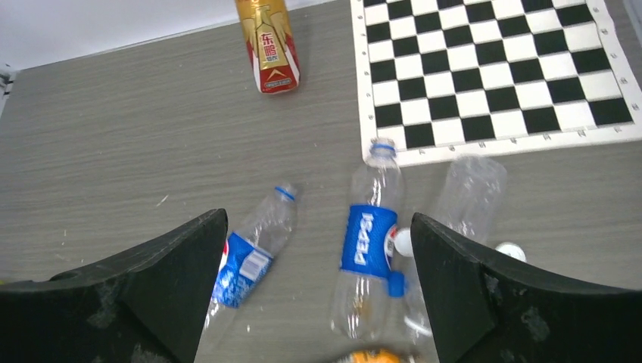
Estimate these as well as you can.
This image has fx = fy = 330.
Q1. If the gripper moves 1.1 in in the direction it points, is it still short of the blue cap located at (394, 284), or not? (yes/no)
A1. yes

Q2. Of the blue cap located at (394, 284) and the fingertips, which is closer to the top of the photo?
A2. the fingertips

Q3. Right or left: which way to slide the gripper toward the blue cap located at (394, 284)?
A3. right

